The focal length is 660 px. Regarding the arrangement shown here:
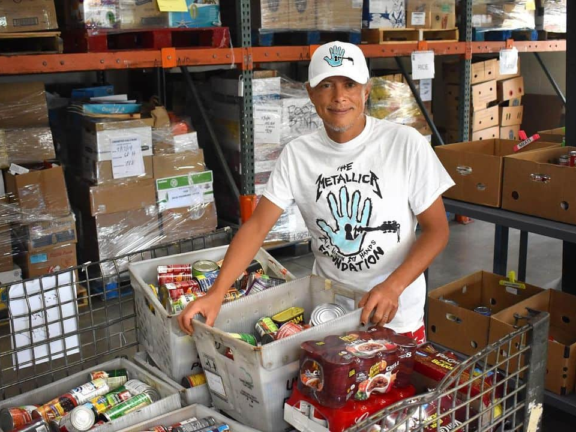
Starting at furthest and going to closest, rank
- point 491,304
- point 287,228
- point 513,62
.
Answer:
point 513,62
point 287,228
point 491,304

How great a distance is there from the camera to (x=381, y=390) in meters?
1.37

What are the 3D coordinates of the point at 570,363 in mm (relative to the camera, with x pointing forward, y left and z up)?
(2651, -1130, -588)

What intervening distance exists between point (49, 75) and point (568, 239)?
4527 mm

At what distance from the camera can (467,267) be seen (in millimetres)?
5233

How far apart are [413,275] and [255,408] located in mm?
602

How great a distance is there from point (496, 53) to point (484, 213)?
16.6ft

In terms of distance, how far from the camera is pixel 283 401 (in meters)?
1.46

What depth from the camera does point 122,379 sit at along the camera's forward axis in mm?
1827

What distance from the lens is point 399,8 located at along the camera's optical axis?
5.34 metres

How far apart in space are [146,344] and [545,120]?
7.08 metres

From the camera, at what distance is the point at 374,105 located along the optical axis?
18.8 ft

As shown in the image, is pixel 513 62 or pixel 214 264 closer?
pixel 214 264

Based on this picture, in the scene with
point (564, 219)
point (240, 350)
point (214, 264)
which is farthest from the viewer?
point (564, 219)

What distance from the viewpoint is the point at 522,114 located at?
8100 millimetres

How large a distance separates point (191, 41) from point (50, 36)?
1.03 meters

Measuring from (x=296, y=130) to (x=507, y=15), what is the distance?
8.69 feet

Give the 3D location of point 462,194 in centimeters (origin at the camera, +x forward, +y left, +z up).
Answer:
(304, -80, 10)

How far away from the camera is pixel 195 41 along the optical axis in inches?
174

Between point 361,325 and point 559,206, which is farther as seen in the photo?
point 559,206

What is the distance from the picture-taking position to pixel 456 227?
6.41 m

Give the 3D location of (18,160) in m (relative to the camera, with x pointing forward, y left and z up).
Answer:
(4.00, 1.64, 0.34)

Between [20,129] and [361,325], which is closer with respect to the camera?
[361,325]
